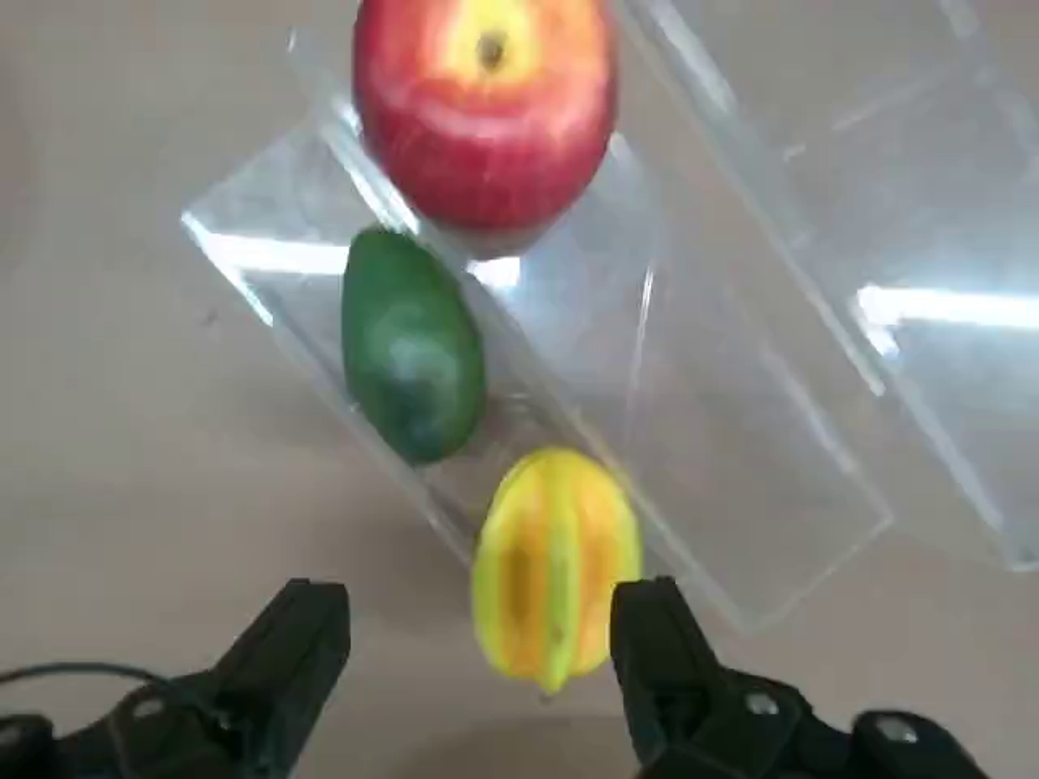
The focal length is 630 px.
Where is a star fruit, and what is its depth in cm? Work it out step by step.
Location: (554, 562)
Opposite edges: (510, 676), (598, 463)
Apparent size = √((598 − 510)² + (676 − 463)²) = 230 px
Real size ≈ 9.7 cm
Distance = focal length × real size / apparent size = 630 × 9.7 / 230 = 26.6 cm
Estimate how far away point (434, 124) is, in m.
0.16
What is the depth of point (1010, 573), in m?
0.37
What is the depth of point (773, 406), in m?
0.34
